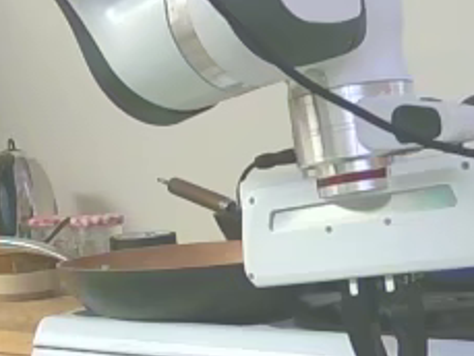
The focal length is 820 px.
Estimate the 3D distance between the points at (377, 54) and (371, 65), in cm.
0.9
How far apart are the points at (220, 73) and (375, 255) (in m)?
0.160
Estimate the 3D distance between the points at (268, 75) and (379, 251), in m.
0.144
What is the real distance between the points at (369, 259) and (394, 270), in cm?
1.8
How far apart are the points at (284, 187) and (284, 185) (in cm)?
0.1
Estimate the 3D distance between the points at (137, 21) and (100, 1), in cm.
3.9
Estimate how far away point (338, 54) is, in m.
0.486
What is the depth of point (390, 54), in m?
0.528
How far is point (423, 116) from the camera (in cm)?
49.9
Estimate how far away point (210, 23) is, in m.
0.450
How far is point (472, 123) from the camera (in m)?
0.504
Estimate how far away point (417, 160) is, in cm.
51.0
